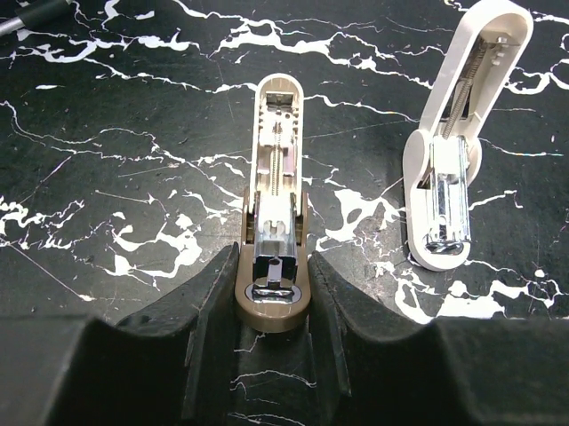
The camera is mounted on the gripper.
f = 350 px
Find how much deeper pixel (236, 120) is than the tan-based stapler @ (274, 213) in this image. -> 0.051 m.
camera to pixel (534, 102) distance pls -> 0.199 m.
When you look at this picture and think about how far things are from the camera, which would you say is nearer, pixel (343, 146) or pixel (42, 287)? -> Pixel (42, 287).
What's the depth to the white stapler @ (446, 169)? -> 0.160 m.
